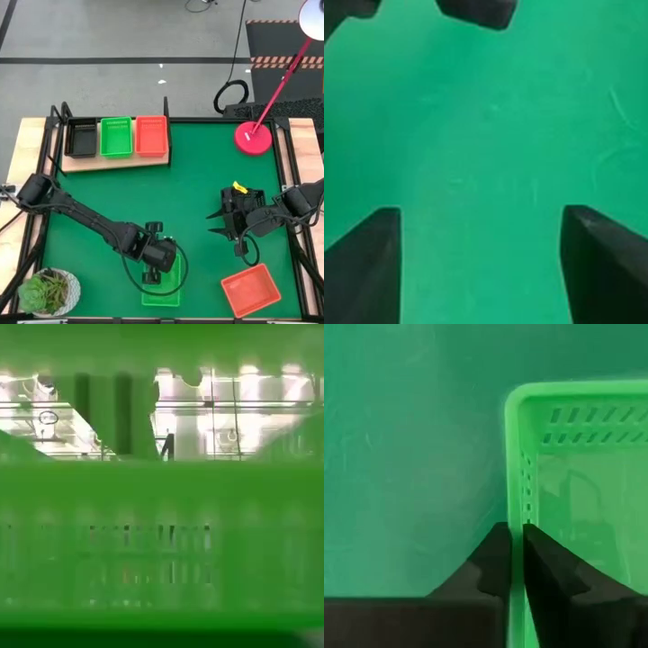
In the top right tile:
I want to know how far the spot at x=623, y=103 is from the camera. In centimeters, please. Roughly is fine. It's roughly 43 centimeters from the lens.
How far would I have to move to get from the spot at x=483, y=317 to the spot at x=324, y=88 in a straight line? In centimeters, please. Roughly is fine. roughly 16 centimeters
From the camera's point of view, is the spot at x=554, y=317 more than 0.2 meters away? yes
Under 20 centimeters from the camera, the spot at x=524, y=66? no
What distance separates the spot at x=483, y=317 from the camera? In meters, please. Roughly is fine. Maybe 0.32 meters.
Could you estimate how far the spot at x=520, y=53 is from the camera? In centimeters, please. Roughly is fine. It's roughly 43 centimeters from the lens.
